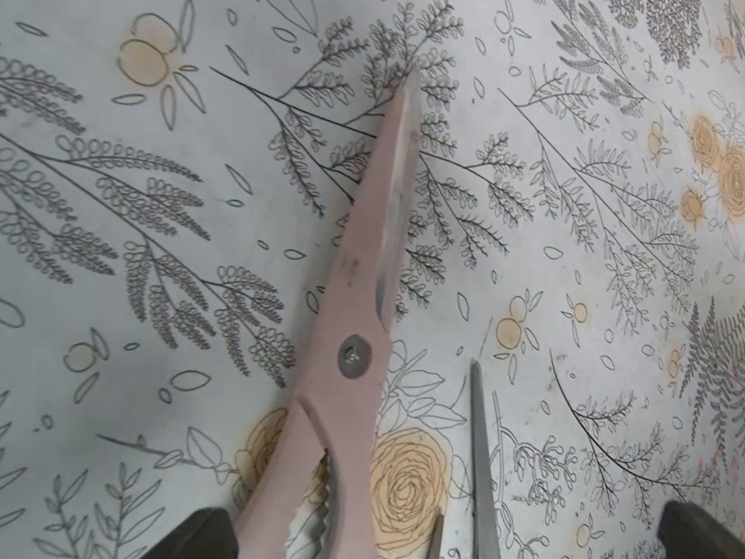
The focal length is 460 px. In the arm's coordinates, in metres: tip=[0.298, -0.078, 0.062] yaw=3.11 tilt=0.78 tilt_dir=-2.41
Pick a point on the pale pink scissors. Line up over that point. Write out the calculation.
Pale pink scissors: pixel (345, 364)
Going straight down, the gripper lands at: (344, 458)
Gap right in the image ~ 0.000 m
Gap up in the image ~ 0.024 m
Image right, in the arm's axes = (cos(yaw), sin(yaw)) = (cos(3.11), sin(3.11)) = (-1.000, 0.032)
Image up, in the arm's axes = (-sin(yaw), cos(yaw)) = (-0.032, -1.000)
Move = gap right * image right + gap up * image up = 0.000 * (-1.000, 0.032) + 0.024 * (-0.032, -1.000) = (-0.001, -0.024) m
Target = tip + move = (0.298, -0.078) + (-0.001, -0.024) = (0.297, -0.102) m
Length of the move = sqrt((-0.001)**2 + (-0.024)**2) = 0.024 m
Lined up to begin with (within 0.02 m)? 0.024 >= 0.02, so no
